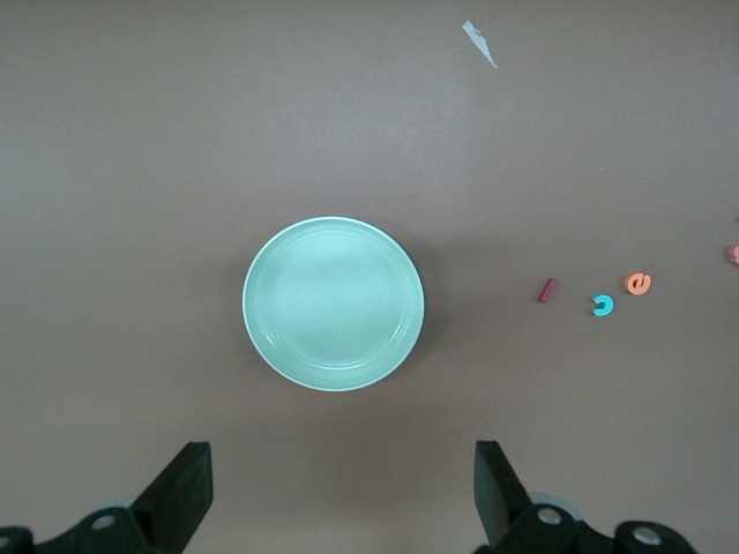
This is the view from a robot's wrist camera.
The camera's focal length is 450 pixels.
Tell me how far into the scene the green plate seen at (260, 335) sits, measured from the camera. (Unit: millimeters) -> ~501 mm
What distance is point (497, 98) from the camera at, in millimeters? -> ~466 mm
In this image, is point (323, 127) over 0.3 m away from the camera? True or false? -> True
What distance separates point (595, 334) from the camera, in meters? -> ~0.522 m
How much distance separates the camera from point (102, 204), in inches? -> ~19.2 in
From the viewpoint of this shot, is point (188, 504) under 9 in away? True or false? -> True
